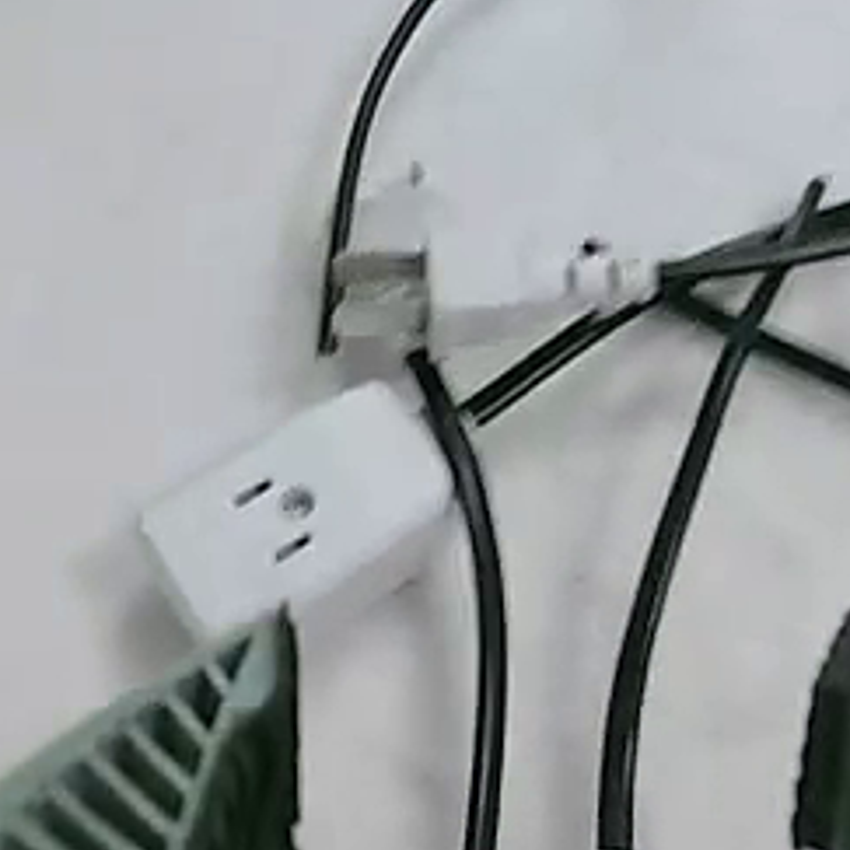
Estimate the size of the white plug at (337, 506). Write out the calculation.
True size: about 4.7 cm
Edge pixels: (177, 603), (435, 448)
Apparent size = sqrt((435 - 177)^2 + (603 - 448)^2) = 301 px
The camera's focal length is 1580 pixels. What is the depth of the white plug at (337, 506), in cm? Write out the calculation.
Distance = focal length * true size / apparent size = 1580 * 4.7 / 301 = 24.7 cm
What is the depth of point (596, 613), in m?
0.255
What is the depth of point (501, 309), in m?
0.259
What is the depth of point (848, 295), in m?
0.277
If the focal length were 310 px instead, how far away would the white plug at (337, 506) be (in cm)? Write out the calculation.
Distance = focal length * true size / apparent size = 310 * 4.7 / 301 = 4.8 cm
